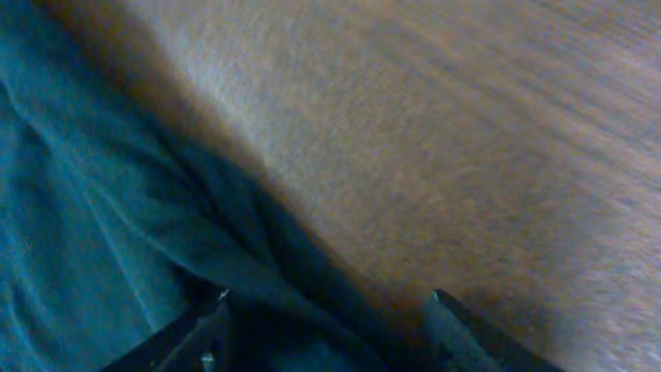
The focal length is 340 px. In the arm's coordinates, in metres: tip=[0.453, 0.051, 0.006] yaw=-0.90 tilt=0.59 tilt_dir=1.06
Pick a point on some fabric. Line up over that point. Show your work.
Fabric: at (140, 223)
Where the gripper would land: (336, 298)
Gap right in the picture ~ -0.065 m
Gap up in the picture ~ 0.023 m
Picture right, in the arm's axes = (cos(yaw), sin(yaw)) = (cos(-0.90), sin(-0.90)) = (0.622, -0.783)
Picture up, in the arm's axes = (-sin(yaw), cos(yaw)) = (0.783, 0.622)
Move = gap right * picture right + gap up * picture up = -0.065 * (0.622, -0.783) + 0.023 * (0.783, 0.622) = (-0.022, 0.065) m
Target = tip + move = (0.453, 0.051) + (-0.022, 0.065) = (0.431, 0.116) m
Length of the move = sqrt((-0.022)**2 + 0.065**2) = 0.069 m
Already lined up (within 0.02 m)? 0.069 >= 0.02, so no
